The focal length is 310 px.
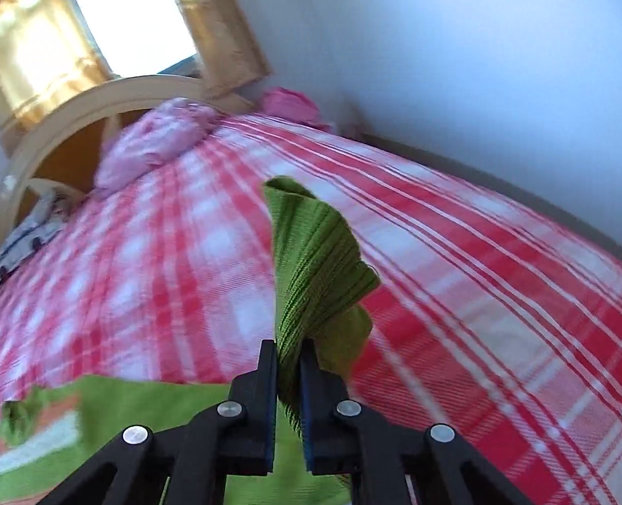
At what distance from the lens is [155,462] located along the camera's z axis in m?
0.053

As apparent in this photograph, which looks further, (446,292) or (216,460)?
(446,292)

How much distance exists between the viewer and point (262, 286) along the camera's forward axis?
32.8 centimetres

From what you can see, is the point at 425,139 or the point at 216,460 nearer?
the point at 216,460

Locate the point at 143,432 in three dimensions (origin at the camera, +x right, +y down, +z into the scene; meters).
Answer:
(-0.040, 0.043, 0.057)

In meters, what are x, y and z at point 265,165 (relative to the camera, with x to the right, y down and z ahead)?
(-0.095, -0.186, 0.629)

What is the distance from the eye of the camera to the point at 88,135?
117.4 cm

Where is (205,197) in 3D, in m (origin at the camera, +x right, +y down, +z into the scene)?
(-0.215, -0.114, 0.597)

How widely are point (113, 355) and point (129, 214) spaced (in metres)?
0.523

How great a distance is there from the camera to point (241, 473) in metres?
0.058

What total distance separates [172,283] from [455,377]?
36.1 centimetres

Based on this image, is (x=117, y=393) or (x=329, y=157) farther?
(x=329, y=157)

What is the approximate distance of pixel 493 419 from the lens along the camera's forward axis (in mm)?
156

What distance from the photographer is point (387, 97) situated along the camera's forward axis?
4.609ft

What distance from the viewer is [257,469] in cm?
5.8

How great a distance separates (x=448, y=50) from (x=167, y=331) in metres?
1.255

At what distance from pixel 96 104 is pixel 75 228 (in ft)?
2.334

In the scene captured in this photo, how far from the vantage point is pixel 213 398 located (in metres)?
0.231

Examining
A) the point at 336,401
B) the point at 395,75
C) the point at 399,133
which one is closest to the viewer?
the point at 336,401

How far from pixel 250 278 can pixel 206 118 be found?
103.2cm

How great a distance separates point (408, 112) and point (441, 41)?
1.533 ft

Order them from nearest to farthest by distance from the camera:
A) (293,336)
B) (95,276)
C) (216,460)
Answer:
(216,460), (293,336), (95,276)

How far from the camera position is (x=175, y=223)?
0.548 meters
